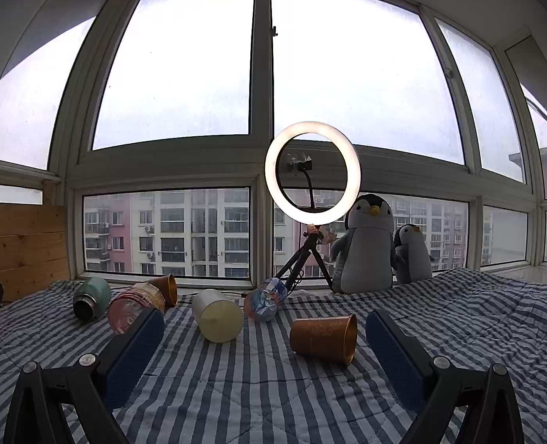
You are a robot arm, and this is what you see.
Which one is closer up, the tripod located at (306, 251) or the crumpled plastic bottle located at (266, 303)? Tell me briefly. The nearer one is the crumpled plastic bottle.
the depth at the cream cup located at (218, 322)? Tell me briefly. Maybe 34.0 cm.
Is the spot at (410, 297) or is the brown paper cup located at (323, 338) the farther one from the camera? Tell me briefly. Probably the spot at (410, 297).
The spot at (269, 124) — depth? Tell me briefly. That's 68.3 cm.
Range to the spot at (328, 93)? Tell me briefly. Its depth is about 74.0 cm.
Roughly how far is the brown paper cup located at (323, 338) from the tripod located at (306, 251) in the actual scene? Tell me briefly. I'd say 33.5 cm.
